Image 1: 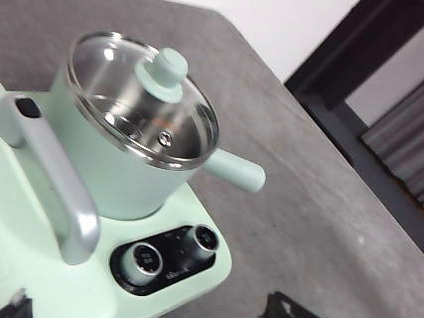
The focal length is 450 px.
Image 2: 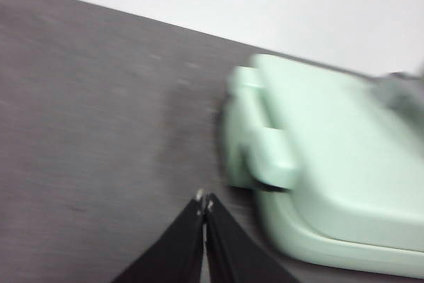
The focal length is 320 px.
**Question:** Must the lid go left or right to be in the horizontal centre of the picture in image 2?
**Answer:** left

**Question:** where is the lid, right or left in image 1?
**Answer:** left

